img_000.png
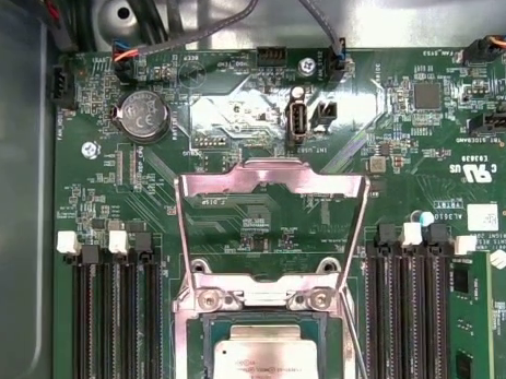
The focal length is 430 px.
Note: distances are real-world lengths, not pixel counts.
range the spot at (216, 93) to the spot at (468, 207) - 12 cm
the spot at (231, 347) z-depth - 17 cm
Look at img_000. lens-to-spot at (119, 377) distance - 17 cm
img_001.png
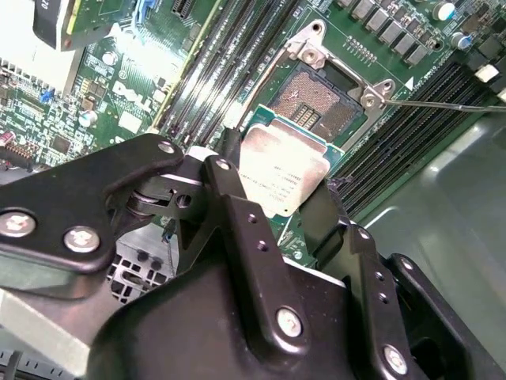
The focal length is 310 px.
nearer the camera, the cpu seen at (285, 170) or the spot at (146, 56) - the cpu seen at (285, 170)
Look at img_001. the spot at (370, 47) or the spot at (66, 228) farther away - the spot at (370, 47)
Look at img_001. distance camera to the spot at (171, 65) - 19 cm
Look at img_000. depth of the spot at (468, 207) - 19 cm
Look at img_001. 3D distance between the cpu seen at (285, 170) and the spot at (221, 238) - 7 cm
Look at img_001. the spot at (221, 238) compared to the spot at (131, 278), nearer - the spot at (221, 238)
